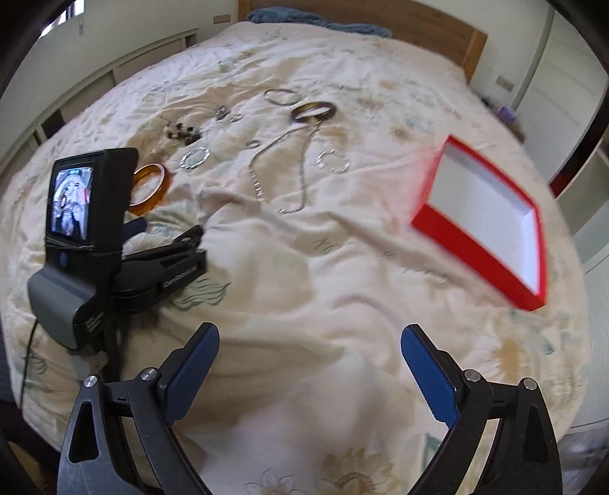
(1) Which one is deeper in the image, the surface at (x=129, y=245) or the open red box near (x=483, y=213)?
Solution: Ranking the open red box near (x=483, y=213) and the surface at (x=129, y=245) by depth, the farther comes out as the open red box near (x=483, y=213).
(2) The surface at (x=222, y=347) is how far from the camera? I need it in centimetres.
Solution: The surface at (x=222, y=347) appears at a camera distance of 14.7 centimetres.
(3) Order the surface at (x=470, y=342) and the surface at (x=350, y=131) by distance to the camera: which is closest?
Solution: Of the surface at (x=350, y=131) and the surface at (x=470, y=342), the one nearer the lens is the surface at (x=470, y=342).
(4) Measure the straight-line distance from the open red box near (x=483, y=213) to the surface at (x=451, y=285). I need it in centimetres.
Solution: The straight-line distance between the open red box near (x=483, y=213) and the surface at (x=451, y=285) is 15.7 centimetres.
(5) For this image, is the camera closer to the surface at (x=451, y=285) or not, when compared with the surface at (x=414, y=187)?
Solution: yes
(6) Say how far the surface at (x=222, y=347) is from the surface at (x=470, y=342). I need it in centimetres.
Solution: Taking depth into account, the surface at (x=222, y=347) and the surface at (x=470, y=342) are 20.3 centimetres apart.
